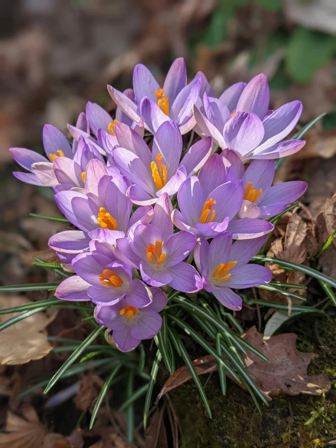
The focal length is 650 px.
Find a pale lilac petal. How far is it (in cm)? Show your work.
Pixel: (278, 150)
Endpoints: (249, 157), (305, 142)
Span in the image = sqrt((305 - 249)^2 + (157 - 142)^2) = 58 px
True span ≈ 2.9 cm
Depth = focal length * true span / span in the image = 650 * 2.9 / 58 = 32.5 cm
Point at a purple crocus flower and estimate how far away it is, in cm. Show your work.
Pixel: (249, 122)
Endpoints: (194, 106), (304, 142)
Span in the image = sqrt((304 - 194)^2 + (142 - 106)^2) = 116 px
True span ≈ 6.0 cm
Depth = focal length * true span / span in the image = 650 * 6.0 / 116 = 33.6 cm
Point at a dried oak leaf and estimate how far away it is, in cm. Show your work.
Pixel: (282, 366)
Endpoints: (243, 336), (321, 392)
Span in the image = sqrt((321 - 243)^2 + (392 - 336)^2) = 96 px
True span ≈ 5.2 cm
Depth = focal length * true span / span in the image = 650 * 5.2 / 96 = 35.2 cm
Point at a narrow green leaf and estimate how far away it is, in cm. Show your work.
Pixel: (190, 367)
Endpoints: (171, 328), (211, 416)
Span in the image = sqrt((211 - 171)^2 + (416 - 328)^2) = 97 px
True span ≈ 5.2 cm
Depth = focal length * true span / span in the image = 650 * 5.2 / 97 = 34.8 cm
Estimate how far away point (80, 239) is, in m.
0.323
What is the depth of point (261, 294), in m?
0.369
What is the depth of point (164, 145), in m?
0.329
